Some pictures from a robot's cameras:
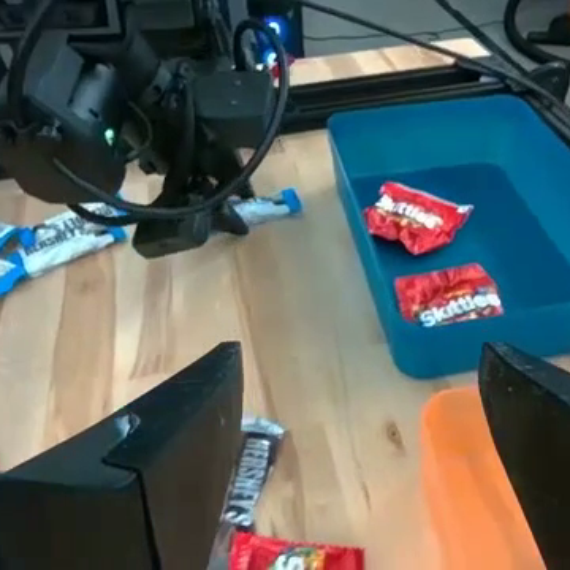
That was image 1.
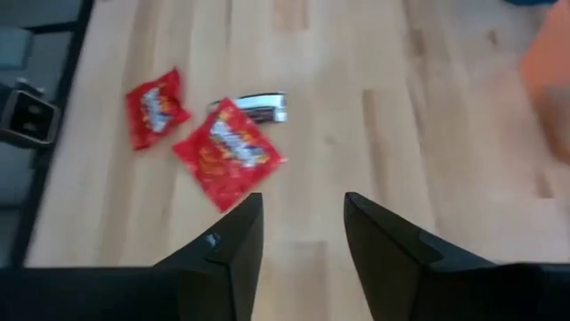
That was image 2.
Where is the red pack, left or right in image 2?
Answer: Left.
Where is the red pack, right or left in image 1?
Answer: Right.
